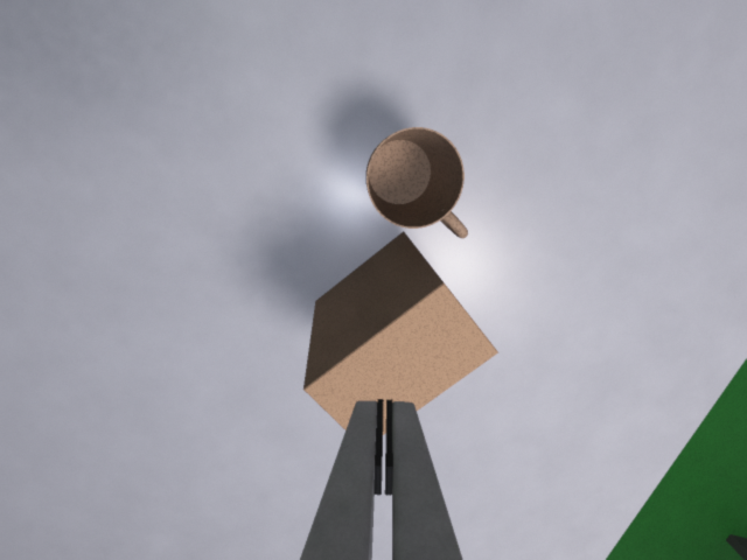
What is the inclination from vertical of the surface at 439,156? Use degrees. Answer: Approximately 5 degrees
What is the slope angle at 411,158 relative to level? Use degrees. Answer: Approximately 0 degrees
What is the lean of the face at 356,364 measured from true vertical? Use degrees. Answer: Approximately 90 degrees
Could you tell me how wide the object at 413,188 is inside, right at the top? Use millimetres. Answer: Approximately 75 mm
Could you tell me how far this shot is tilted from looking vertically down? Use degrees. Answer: Approximately 19 degrees
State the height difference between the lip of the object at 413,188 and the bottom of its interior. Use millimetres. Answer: Approximately 86 mm
